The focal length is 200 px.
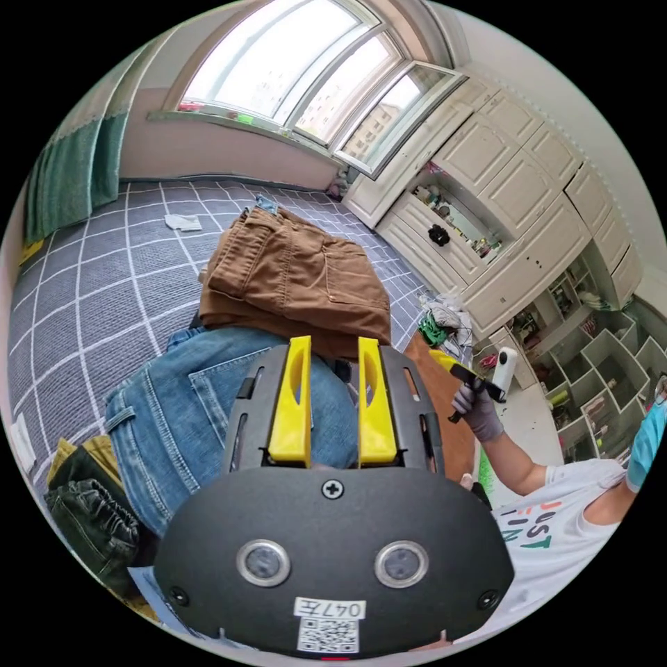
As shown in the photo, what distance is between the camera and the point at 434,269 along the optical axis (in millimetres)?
2268

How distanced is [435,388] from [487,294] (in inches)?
68.40

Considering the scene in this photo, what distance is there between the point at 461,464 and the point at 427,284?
217.0 cm

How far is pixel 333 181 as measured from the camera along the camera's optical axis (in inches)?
93.94

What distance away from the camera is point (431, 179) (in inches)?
78.93

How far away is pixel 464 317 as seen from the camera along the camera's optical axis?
2.10 meters

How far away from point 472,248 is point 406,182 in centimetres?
119.4

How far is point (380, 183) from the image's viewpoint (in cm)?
208.9

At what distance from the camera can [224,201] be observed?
1.20 m

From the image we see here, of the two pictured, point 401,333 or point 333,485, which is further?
point 401,333

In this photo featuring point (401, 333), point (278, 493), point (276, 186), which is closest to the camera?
point (278, 493)

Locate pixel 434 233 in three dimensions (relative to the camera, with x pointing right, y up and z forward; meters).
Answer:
(1.221, 1.321, 2.038)

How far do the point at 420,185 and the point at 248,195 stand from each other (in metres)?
2.25

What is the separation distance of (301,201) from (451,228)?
185.4cm

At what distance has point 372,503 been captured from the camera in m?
0.04

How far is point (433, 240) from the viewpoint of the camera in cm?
208.1

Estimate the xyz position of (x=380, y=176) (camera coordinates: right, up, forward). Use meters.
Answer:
(0.591, 2.174, 2.037)

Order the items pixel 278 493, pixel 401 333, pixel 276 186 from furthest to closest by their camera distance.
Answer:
pixel 276 186 > pixel 401 333 > pixel 278 493

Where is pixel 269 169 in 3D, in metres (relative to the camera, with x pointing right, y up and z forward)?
(-0.733, 1.877, 1.599)

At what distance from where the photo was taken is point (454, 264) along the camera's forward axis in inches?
82.88

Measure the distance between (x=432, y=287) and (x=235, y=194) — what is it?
2.51 meters

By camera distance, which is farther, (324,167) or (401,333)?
(324,167)
